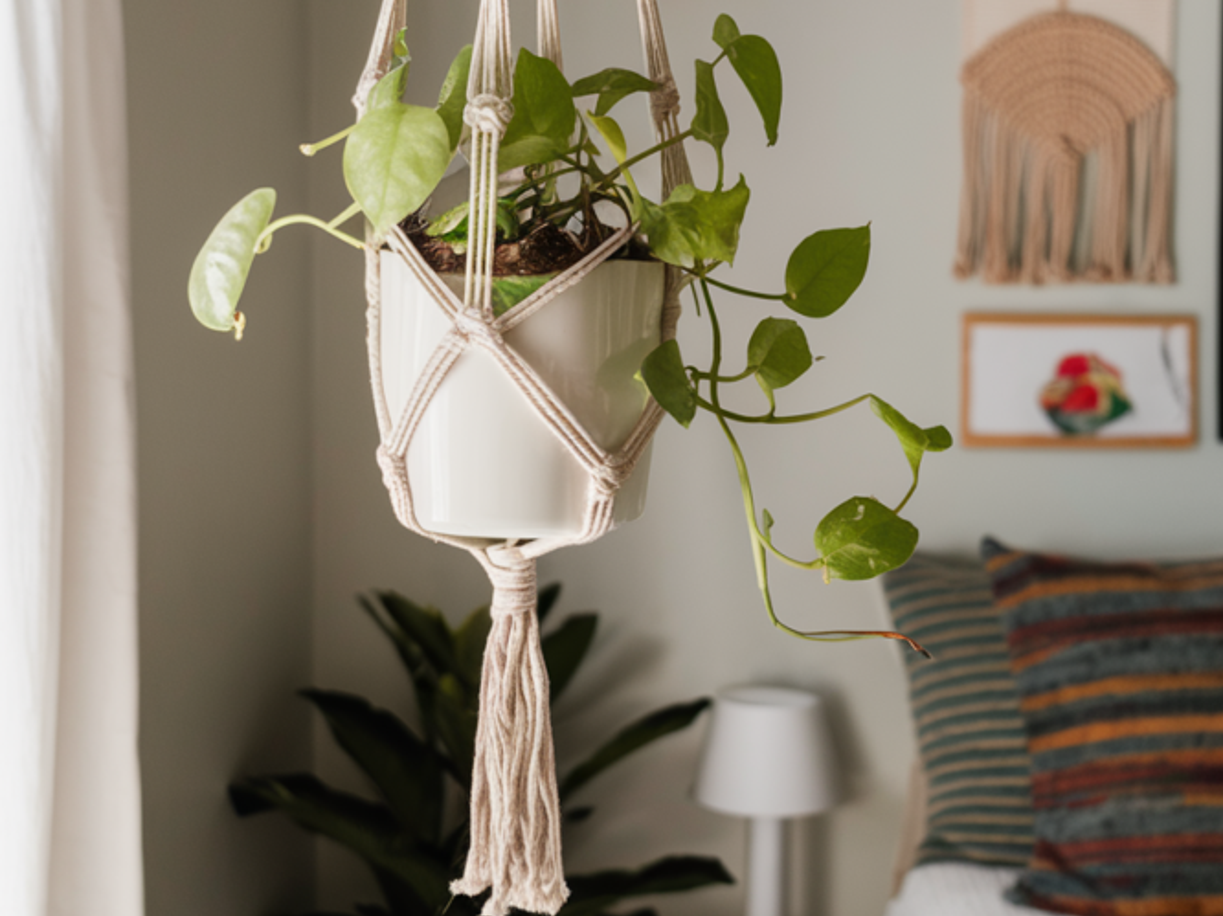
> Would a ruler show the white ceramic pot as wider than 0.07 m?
Yep.
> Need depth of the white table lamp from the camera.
Maybe 1.732 m.
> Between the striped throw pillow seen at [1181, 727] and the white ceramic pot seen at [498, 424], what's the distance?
My estimate is 1.092 m.
